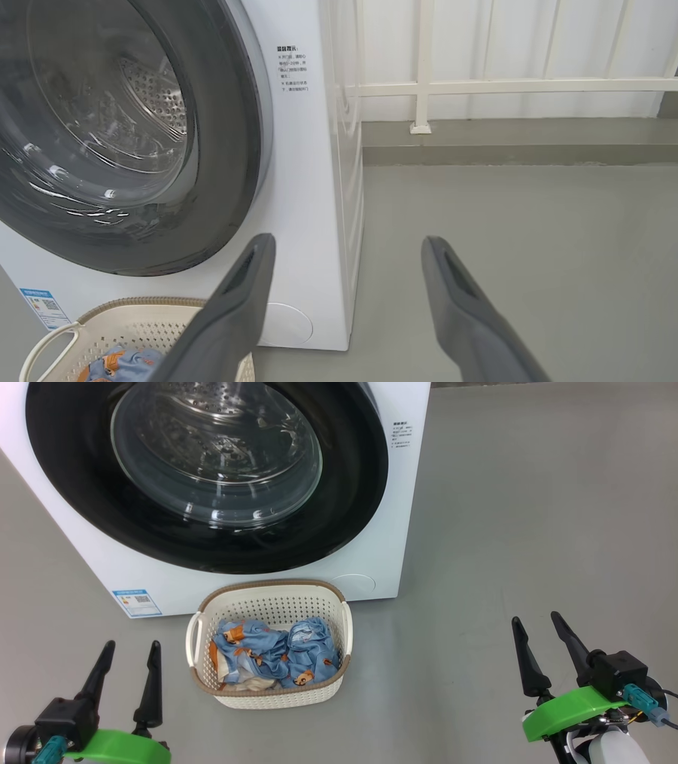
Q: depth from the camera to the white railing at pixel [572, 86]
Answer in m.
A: Estimated at 1.142 m.
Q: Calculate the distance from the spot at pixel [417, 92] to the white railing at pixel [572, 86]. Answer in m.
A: That's roughly 0.468 m.
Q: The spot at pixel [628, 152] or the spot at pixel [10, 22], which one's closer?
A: Pretty sure it's the spot at pixel [10, 22].
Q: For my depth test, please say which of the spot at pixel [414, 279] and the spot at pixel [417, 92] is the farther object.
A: The spot at pixel [417, 92] sits farther back.
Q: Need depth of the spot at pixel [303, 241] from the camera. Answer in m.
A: Its depth is about 0.486 m.
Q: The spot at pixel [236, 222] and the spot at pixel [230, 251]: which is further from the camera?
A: the spot at pixel [230, 251]
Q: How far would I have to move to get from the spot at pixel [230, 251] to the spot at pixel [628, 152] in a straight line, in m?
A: It's about 1.168 m.
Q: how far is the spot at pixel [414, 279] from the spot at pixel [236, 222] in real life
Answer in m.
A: Around 0.449 m, point to point.
